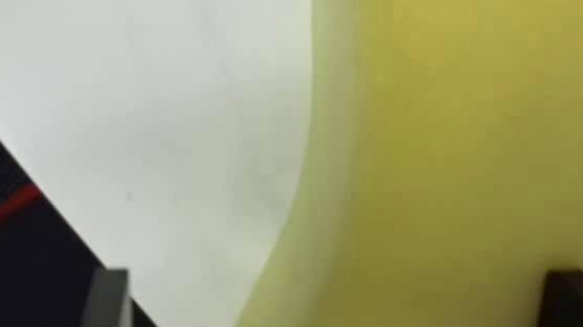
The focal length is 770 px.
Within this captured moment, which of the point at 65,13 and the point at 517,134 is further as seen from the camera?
the point at 65,13

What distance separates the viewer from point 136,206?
0.226m

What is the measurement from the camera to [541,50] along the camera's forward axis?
154 mm

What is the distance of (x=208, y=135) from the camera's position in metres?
0.223

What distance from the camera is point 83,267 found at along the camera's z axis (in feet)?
1.788

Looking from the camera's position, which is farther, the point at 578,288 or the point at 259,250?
the point at 259,250

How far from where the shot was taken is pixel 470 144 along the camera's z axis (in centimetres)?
15.9

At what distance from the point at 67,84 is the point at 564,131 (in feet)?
0.433

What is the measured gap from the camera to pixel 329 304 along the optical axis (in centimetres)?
16.9

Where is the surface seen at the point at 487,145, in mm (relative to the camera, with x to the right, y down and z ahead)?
(38, -3, 159)

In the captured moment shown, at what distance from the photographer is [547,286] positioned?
163 mm

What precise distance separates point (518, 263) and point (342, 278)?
0.036 m

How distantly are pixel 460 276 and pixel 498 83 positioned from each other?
0.134 feet

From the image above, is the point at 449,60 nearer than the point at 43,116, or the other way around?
the point at 449,60

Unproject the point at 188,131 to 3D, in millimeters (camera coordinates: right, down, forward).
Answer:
(-30, -9, 223)

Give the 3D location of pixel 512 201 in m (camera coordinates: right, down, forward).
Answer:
(0.044, 0.008, 0.161)

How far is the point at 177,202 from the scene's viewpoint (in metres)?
0.226

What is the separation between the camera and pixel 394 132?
0.521 feet

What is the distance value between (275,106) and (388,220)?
71 mm

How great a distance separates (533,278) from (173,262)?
10.8 centimetres

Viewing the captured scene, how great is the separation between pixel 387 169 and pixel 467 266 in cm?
2.7
